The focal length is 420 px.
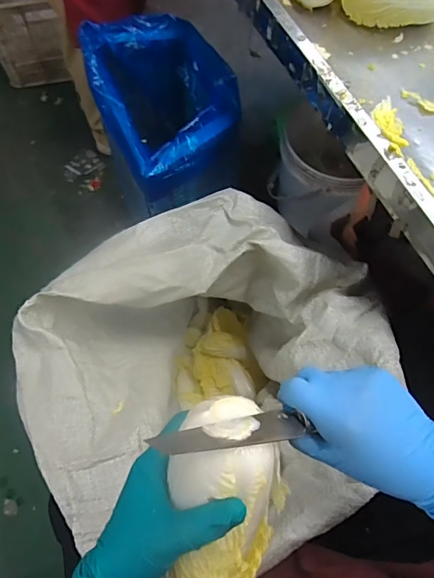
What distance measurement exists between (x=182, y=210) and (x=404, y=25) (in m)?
0.42

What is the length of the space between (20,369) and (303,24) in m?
0.62

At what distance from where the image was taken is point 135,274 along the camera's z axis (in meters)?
0.64

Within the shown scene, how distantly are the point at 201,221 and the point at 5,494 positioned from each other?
0.91 metres

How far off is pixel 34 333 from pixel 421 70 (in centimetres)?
63.6

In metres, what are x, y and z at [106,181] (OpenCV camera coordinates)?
(-0.397, -0.388, 1.493)

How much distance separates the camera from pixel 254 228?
0.65 m

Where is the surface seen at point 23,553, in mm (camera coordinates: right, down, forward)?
(-474, 646, 1086)

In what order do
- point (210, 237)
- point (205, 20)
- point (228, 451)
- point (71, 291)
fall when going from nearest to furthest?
point (228, 451)
point (71, 291)
point (210, 237)
point (205, 20)

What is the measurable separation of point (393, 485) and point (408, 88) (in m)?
0.48

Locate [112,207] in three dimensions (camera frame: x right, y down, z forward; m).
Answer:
(-0.366, -0.287, 1.461)

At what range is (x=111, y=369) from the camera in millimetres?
626

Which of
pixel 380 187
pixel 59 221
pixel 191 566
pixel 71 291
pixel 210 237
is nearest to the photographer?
pixel 191 566

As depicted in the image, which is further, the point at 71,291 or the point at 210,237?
the point at 210,237

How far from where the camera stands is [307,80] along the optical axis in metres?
0.52

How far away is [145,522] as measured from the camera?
292mm

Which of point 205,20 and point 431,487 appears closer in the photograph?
point 431,487

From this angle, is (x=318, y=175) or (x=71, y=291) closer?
(x=71, y=291)

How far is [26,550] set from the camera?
1093 mm

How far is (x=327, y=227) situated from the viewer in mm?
847

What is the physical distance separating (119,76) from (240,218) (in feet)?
1.71

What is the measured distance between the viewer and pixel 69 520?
46.6 centimetres

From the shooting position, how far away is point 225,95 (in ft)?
2.60
